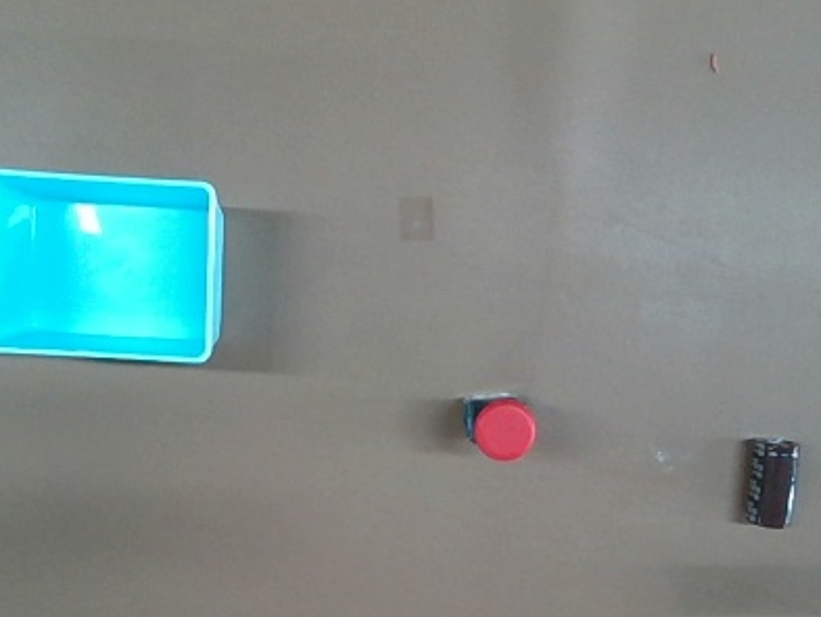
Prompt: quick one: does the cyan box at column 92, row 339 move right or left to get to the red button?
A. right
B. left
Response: A.

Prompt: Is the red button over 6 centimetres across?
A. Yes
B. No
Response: B.

